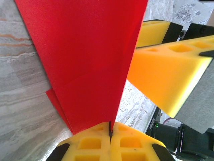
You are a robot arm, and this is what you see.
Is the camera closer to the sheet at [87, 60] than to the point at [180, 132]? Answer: Yes
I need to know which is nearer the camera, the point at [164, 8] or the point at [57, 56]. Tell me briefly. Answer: The closer one is the point at [57, 56].
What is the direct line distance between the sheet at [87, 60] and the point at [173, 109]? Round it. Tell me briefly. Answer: Best guess: 6 centimetres.
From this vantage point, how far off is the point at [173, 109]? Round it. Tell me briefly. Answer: Somewhere near 7 centimetres.
